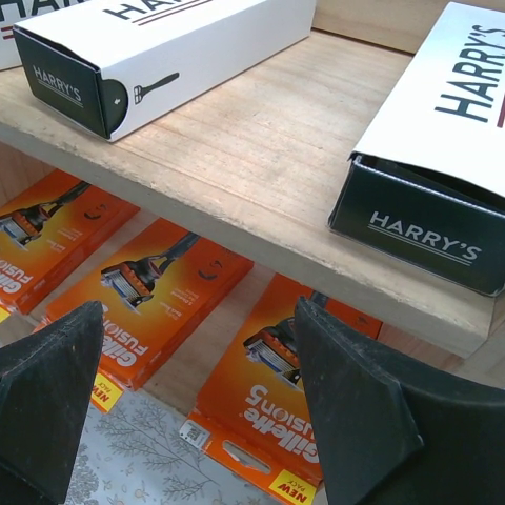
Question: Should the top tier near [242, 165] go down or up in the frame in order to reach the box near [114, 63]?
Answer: Up.

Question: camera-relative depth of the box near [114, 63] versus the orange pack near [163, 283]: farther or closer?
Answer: Closer.

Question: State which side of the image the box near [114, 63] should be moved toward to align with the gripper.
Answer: Right.

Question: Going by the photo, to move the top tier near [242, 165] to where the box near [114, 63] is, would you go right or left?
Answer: Left.

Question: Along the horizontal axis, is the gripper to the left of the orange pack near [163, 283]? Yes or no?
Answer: No.

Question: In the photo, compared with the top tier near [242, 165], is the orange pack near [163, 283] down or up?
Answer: Down.

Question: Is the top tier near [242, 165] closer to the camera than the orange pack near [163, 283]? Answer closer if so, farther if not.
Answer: Closer.

